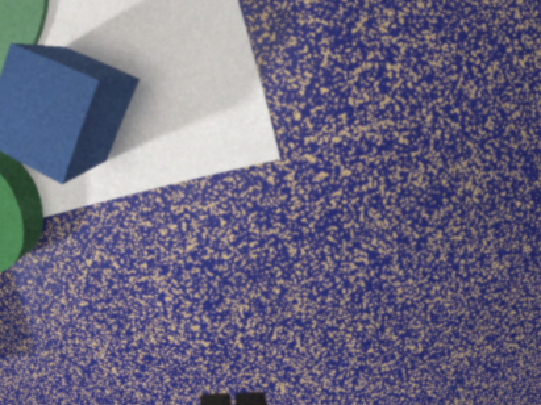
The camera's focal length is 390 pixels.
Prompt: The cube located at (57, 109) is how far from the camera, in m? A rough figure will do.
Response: 0.12 meters

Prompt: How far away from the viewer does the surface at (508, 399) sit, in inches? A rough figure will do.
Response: 8 inches

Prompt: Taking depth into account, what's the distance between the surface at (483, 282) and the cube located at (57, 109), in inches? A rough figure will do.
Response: 8 inches

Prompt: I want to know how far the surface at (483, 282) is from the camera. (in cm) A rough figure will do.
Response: 18 centimeters

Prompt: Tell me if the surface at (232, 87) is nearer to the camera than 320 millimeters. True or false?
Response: true

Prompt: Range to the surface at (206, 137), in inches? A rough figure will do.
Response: 7 inches

